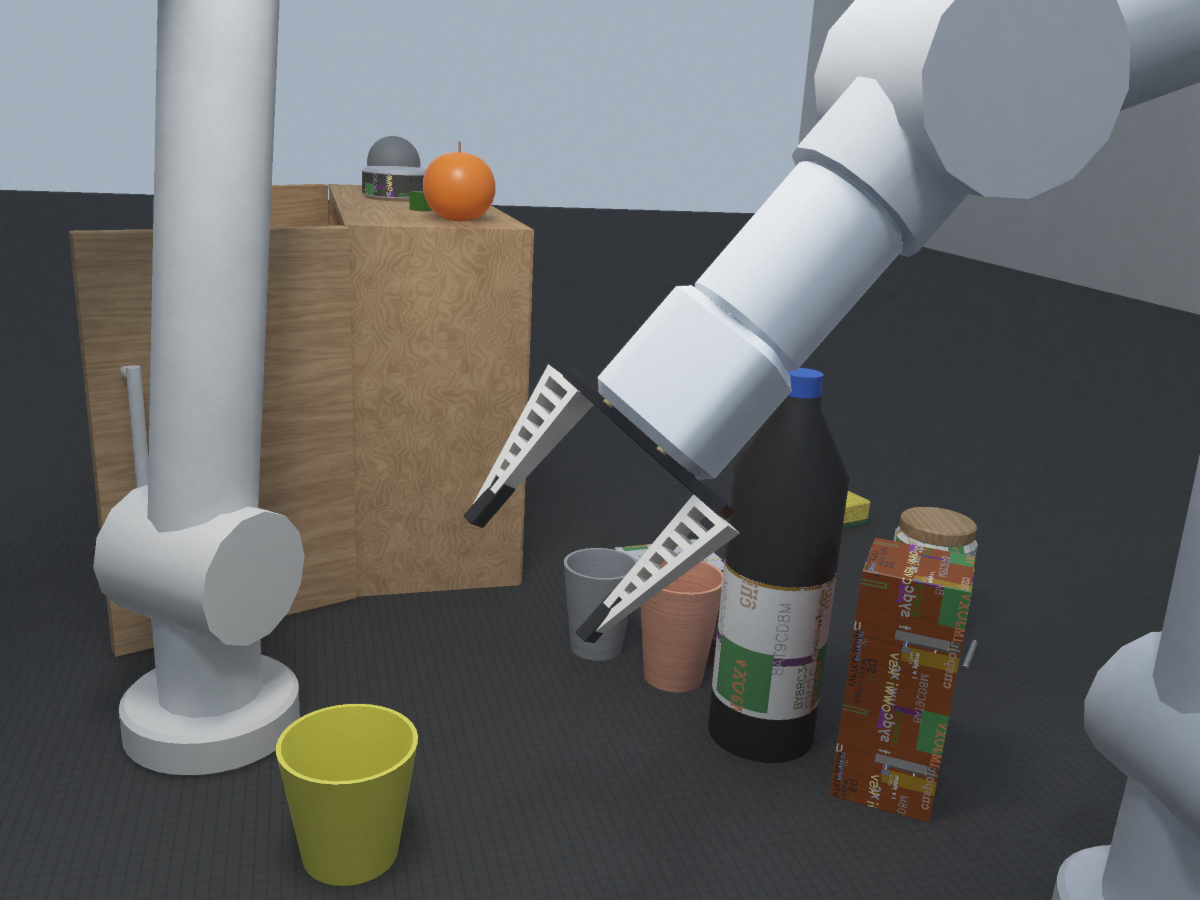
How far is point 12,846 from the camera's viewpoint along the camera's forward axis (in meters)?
0.692

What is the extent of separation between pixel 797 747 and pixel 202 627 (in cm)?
46.6

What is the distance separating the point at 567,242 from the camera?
3.972m

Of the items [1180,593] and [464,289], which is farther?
[464,289]

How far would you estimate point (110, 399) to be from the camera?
0.857m

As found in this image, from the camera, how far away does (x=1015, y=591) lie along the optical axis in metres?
1.166

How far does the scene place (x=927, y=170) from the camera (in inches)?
16.87

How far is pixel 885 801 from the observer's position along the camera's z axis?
2.545 feet

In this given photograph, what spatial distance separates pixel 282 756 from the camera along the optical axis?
665mm

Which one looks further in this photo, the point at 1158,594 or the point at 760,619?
the point at 1158,594

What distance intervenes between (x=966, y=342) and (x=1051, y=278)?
4.848 feet

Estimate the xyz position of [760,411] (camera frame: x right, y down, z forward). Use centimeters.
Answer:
(7.1, -1.7, 46.0)

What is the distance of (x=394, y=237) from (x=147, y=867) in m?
0.560

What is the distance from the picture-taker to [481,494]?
1.601 ft

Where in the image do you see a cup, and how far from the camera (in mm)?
(352, 812), 647 mm

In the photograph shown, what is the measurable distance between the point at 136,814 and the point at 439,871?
22.4 cm

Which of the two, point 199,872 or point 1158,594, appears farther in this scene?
point 1158,594

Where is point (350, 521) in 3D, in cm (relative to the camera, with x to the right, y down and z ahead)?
(-24.8, 7.1, 102.6)
